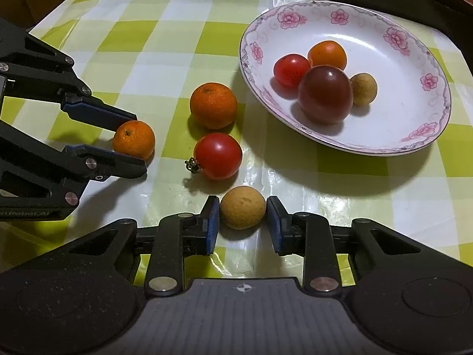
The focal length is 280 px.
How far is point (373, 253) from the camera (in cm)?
6.4
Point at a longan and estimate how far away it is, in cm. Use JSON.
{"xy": [243, 208], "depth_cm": 13.7}
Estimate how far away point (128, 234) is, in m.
0.081
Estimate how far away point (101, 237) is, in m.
0.078
